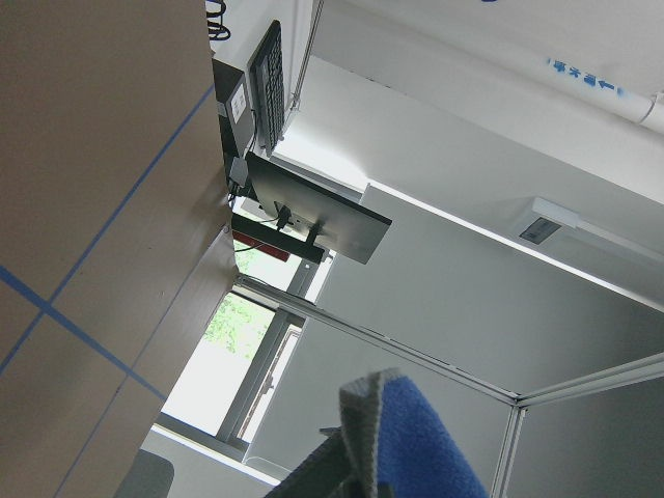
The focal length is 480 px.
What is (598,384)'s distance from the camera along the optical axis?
3.376ft

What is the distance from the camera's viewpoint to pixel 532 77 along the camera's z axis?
2.35 meters

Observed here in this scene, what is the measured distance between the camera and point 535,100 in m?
2.32

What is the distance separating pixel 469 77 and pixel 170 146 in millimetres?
1990

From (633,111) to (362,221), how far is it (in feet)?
6.44

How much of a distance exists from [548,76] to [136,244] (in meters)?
2.24

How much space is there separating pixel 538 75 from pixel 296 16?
153.3 cm

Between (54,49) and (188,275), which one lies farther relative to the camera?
(188,275)

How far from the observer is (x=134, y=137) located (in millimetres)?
593

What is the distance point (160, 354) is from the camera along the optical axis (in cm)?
106.1

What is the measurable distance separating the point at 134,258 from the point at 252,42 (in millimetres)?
603

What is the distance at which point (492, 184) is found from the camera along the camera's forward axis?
2.58 metres

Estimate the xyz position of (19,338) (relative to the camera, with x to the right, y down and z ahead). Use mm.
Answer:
(-351, 97, 539)

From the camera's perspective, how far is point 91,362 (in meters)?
0.75

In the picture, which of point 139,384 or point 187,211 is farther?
point 139,384

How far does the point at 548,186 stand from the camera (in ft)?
7.97

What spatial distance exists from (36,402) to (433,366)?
103.2cm

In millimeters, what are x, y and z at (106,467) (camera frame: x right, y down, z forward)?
(-482, 460, 1026)

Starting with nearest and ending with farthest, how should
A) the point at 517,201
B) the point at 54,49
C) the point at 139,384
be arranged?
the point at 54,49 → the point at 139,384 → the point at 517,201

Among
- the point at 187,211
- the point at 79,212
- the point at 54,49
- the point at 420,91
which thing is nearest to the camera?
the point at 54,49

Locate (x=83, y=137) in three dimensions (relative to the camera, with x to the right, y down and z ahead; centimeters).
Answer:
(-25.8, -11.9, 50.0)

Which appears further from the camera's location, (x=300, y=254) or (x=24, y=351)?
(x=300, y=254)

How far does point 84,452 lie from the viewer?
2.851 ft
